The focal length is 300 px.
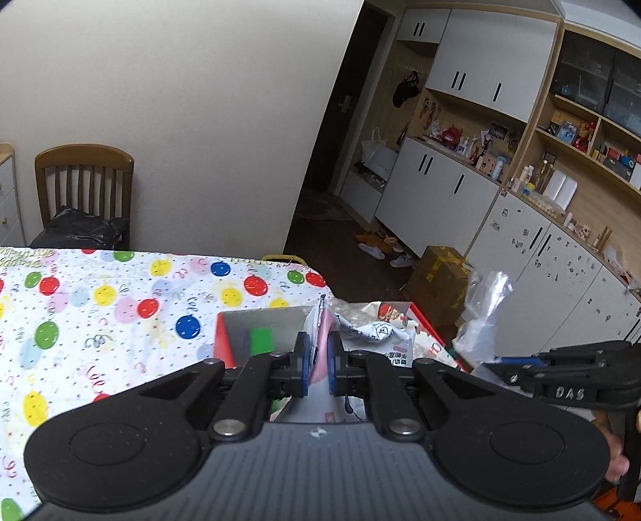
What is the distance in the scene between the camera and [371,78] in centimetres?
248.5

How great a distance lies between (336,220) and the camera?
2780mm

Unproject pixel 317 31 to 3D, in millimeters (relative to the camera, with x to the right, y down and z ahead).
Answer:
(2, -902, 885)

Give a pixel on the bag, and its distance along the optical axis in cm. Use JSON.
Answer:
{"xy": [483, 308], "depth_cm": 21.2}

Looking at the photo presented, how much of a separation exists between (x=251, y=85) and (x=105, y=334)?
3.215 ft

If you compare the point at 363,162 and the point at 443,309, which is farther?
the point at 363,162

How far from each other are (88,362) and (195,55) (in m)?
0.997

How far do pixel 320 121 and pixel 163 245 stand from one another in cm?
85.3

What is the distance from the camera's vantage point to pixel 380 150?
2.707 m

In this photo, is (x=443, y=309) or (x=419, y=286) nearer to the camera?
(x=443, y=309)

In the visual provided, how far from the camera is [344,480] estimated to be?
0.044 metres

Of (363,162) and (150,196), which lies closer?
(150,196)

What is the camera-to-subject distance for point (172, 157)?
3.235 ft

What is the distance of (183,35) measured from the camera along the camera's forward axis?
71.3cm

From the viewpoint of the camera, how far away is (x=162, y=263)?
1.589 feet

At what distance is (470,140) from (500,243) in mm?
1009

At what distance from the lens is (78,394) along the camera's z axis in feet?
0.811

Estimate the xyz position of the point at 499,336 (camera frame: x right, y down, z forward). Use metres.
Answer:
(1.139, 0.428, 1.597)
